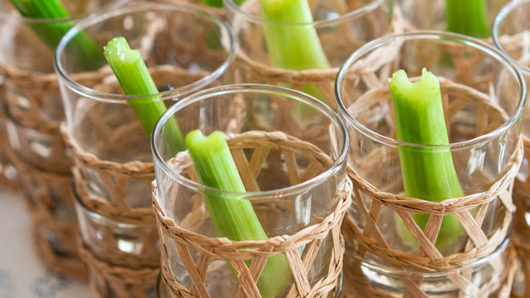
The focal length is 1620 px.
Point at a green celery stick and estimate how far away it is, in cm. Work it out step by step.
Location: (426, 163)
Edge pixels: (405, 72), (445, 246)
Size in pixels = √((445 - 405)² + (246 - 72)²) = 179 px
Real size ≈ 7.6 cm
Depth = focal length × real size / size in pixels = 1620 × 7.6 / 179 = 68.8 cm
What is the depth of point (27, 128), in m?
0.819
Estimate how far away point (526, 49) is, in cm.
78.7
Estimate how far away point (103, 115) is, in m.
0.759
